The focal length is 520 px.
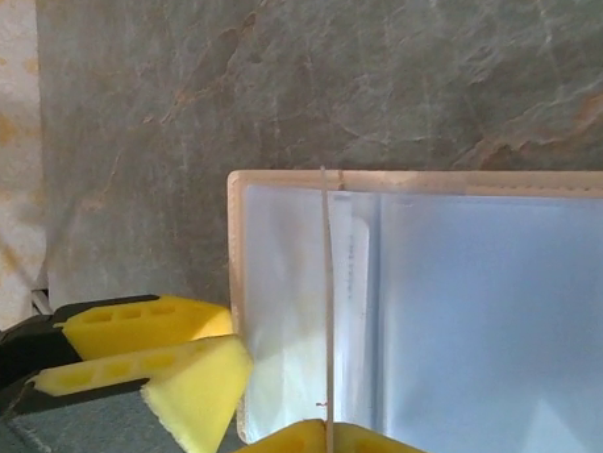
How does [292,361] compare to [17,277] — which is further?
[17,277]

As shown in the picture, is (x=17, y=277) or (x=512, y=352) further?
(x=17, y=277)

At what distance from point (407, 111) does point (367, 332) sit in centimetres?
5.7

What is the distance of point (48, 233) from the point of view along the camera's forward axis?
0.518m

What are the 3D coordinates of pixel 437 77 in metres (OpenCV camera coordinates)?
(0.033, -0.036, 0.123)

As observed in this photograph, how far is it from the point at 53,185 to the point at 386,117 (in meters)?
0.429

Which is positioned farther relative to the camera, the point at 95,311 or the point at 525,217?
the point at 95,311

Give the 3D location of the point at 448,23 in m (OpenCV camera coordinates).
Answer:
(0.034, -0.047, 0.120)

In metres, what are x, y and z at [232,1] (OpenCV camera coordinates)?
(-0.026, -0.085, 0.201)

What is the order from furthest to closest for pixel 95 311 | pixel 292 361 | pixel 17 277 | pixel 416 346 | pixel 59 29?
pixel 17 277, pixel 59 29, pixel 95 311, pixel 292 361, pixel 416 346

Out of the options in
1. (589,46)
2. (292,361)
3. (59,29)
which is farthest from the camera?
(59,29)

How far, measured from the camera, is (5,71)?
22.39 inches

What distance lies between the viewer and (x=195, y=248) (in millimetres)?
240

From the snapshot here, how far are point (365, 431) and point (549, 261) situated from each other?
0.150 ft

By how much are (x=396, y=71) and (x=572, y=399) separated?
0.088m

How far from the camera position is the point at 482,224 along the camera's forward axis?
103 millimetres

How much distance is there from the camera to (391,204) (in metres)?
0.123

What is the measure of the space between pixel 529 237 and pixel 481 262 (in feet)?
0.039

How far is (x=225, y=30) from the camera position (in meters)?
0.206

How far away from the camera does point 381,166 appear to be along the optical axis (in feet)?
0.458

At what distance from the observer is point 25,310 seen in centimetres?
61.4

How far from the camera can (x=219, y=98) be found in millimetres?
214
